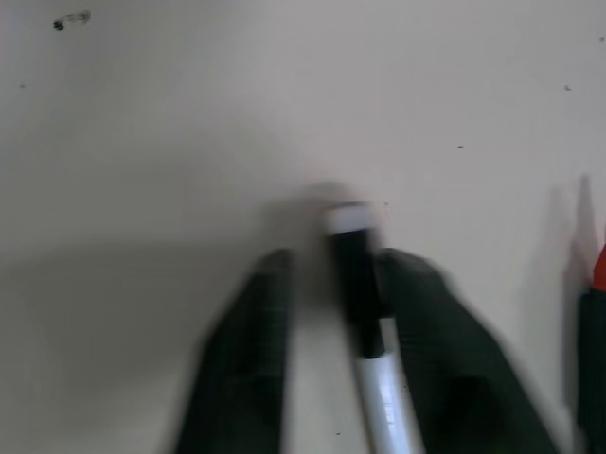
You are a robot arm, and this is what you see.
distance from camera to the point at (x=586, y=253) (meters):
0.118
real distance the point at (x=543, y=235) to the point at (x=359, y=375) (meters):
0.073
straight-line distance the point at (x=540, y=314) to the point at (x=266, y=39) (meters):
0.119
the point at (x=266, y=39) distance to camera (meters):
0.106
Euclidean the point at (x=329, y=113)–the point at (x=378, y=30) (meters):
0.029
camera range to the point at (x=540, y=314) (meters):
0.118
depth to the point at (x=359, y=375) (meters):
0.102
